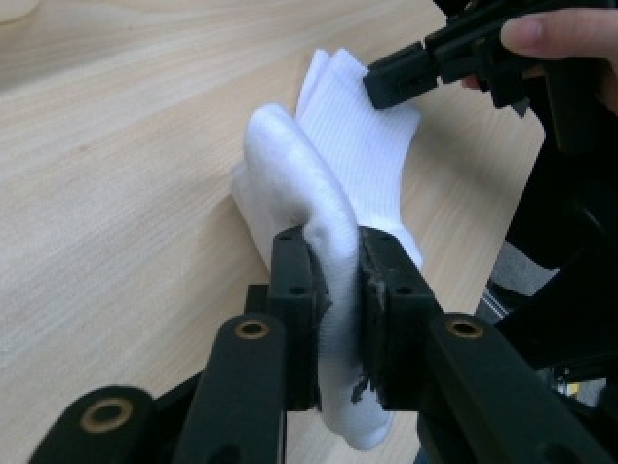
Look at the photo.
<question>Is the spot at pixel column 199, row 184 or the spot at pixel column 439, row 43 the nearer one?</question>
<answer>The spot at pixel column 199, row 184.</answer>
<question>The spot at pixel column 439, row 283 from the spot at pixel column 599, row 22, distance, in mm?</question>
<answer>Approx. 148 mm.</answer>
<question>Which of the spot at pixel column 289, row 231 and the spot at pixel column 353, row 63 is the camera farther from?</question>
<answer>The spot at pixel column 353, row 63.</answer>
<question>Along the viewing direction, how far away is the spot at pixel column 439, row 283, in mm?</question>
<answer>Approx. 247 mm.</answer>
